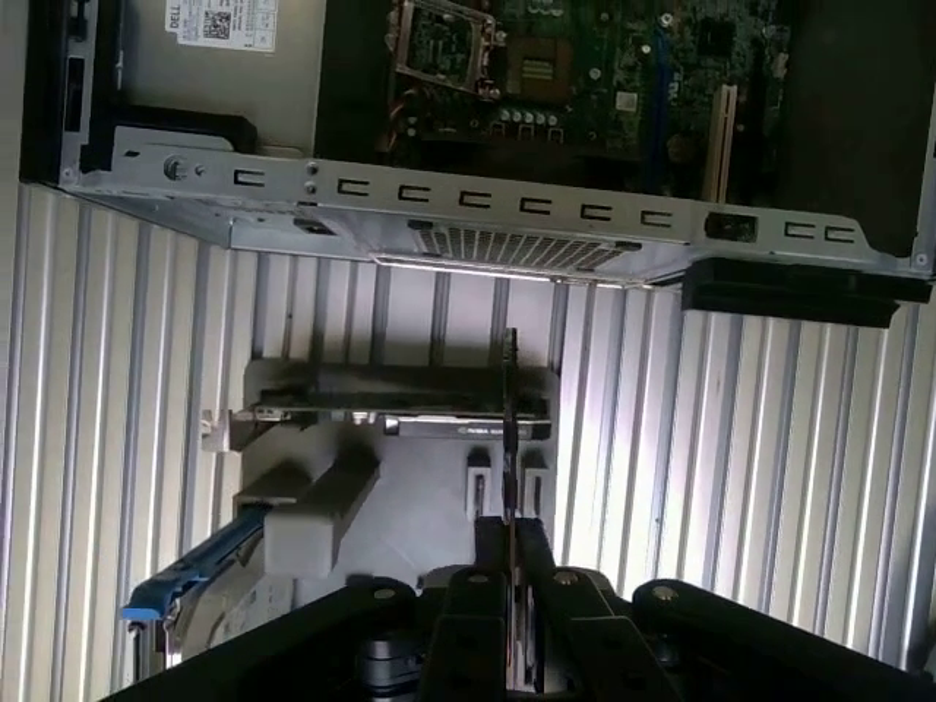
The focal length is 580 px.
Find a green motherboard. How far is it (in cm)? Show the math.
Pixel: (612, 81)
Edge pixels: (394, 97), (781, 97)
Size in the image = 781 − 394 = 387 px
Real size ≈ 24.5 cm
Distance = focal length × real size ÷ size in the image = 580 × 24.5 ÷ 387 = 36.7 cm
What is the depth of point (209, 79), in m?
0.220
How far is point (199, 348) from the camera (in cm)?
37.7
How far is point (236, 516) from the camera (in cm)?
32.5
